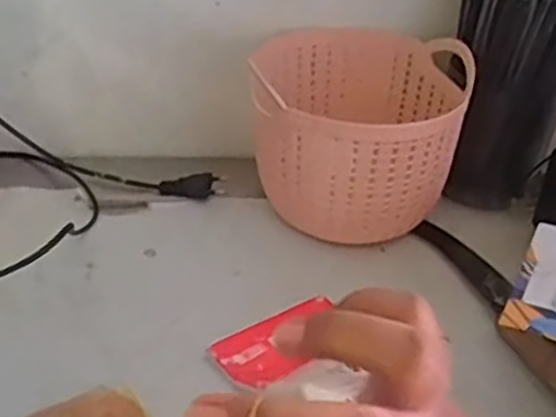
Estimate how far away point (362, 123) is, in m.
0.608
